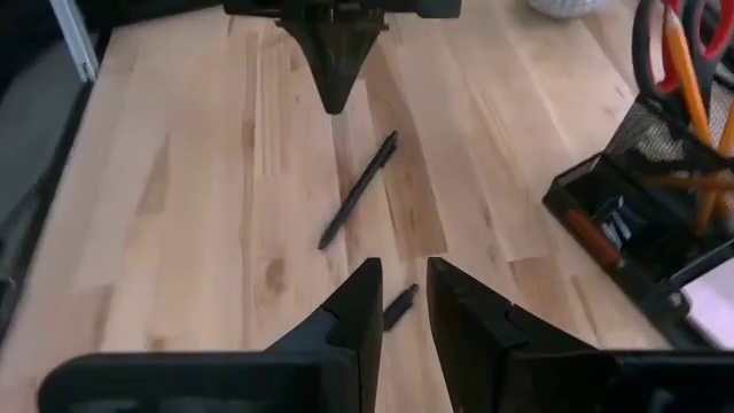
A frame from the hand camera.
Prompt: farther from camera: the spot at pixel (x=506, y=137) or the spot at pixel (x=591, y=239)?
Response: the spot at pixel (x=506, y=137)

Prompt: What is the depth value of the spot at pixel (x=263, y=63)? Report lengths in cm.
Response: 47 centimeters

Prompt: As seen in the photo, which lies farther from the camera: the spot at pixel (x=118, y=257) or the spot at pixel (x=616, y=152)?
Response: the spot at pixel (x=118, y=257)

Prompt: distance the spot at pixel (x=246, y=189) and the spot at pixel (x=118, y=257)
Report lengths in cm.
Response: 13 centimeters

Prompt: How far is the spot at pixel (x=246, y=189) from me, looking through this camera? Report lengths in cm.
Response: 37 centimeters

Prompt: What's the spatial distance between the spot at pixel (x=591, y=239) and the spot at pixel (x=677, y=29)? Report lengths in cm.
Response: 15 centimeters

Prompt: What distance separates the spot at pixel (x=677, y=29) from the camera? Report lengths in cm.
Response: 22 centimeters

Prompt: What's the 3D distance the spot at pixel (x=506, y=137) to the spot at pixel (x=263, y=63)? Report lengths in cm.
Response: 31 centimeters

